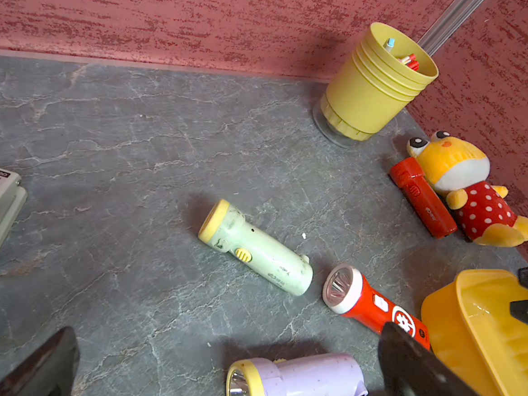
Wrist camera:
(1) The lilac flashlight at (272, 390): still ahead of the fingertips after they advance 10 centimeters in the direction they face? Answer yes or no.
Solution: no
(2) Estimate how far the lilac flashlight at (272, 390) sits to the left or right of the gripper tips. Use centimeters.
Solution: 3.3 centimeters to the right.
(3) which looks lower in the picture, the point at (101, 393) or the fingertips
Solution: The point at (101, 393).
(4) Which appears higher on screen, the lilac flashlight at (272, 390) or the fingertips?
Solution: The fingertips.
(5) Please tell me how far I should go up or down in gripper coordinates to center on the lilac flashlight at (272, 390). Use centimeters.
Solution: 15.1 centimeters down.
